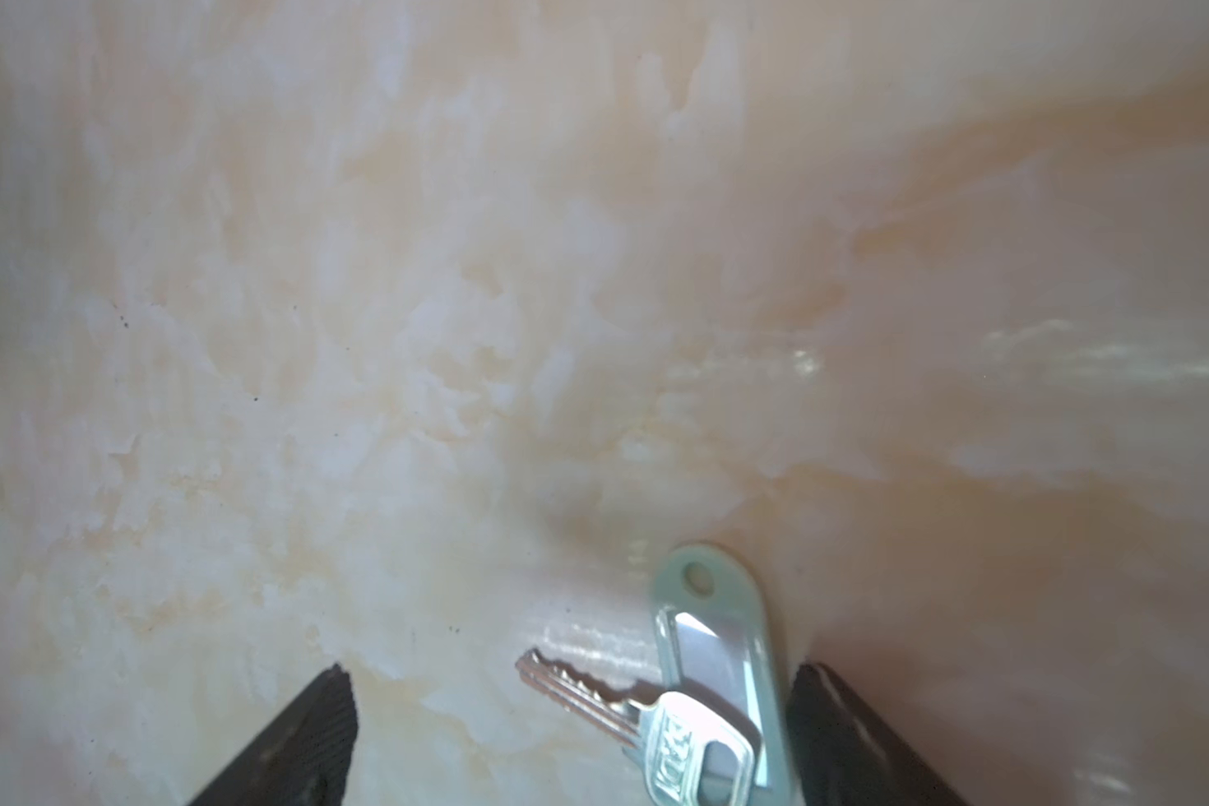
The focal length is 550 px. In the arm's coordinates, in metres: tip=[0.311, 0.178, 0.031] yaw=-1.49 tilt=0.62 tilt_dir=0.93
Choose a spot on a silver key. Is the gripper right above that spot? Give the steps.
Silver key: pixel (669, 728)
Where the gripper would land: (619, 645)
Gap right in the image ~ 0.012 m
Gap up in the image ~ -0.012 m
Image right, in the arm's axes = (cos(yaw), sin(yaw)) = (cos(-1.49), sin(-1.49)) = (0.081, -0.997)
Image up, in the arm's axes = (-sin(yaw), cos(yaw)) = (0.997, 0.081)
Move = gap right * image right + gap up * image up = 0.012 * (0.081, -0.997) + (-0.012) * (0.997, 0.081) = (-0.011, -0.013) m
Target = tip + move = (0.311, 0.178) + (-0.011, -0.013) = (0.300, 0.165) m
Distance to move = sqrt((-0.011)**2 + (-0.013)**2) = 0.017 m
Lined up (within 0.02 m)? 0.017 < 0.02, so yes
